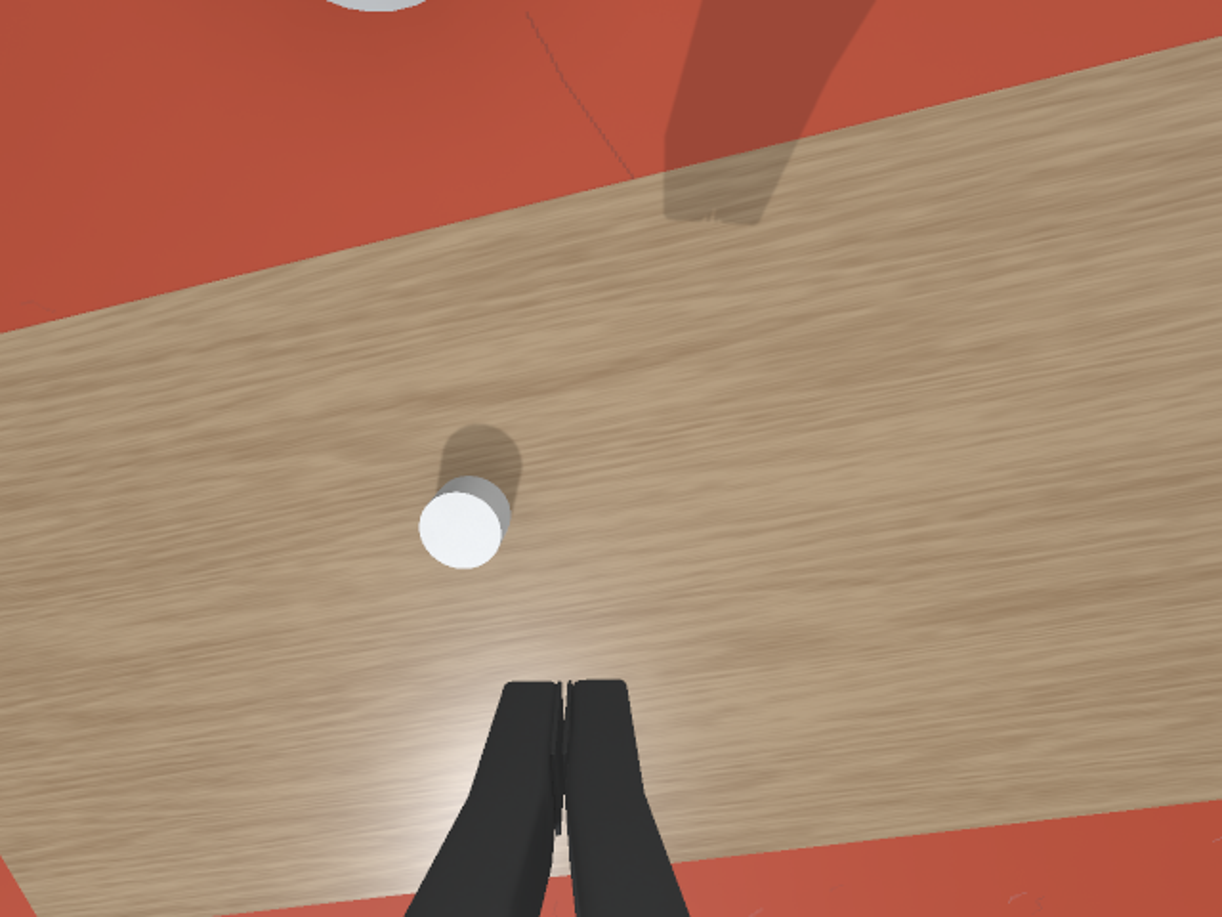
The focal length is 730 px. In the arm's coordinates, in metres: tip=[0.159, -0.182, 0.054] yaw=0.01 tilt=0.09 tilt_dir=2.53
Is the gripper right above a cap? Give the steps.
Cap: pixel (464, 522)
Going straight down, the gripper lands at: (601, 539)
Offset right in the picture ~ -0.036 m
Offset up in the picture ~ 0.011 m
Picture right, in the arm's axes = (cos(yaw), sin(yaw)) = (cos(0.01), sin(0.01)) = (1.000, 0.010)
Picture up, in the arm's axes = (-sin(yaw), cos(yaw)) = (-0.010, 1.000)
Move = offset right * picture right + offset up * picture up = -0.036 * (1.000, 0.010) + 0.011 * (-0.010, 1.000) = (-0.036, 0.011) m
New position = tip + move = (0.159, -0.182) + (-0.036, 0.011) = (0.123, -0.171) m
Length of the move = sqrt((-0.036)**2 + 0.011**2) = 0.038 m
Lined up (within 0.02 m)? 0.038 >= 0.02, so no
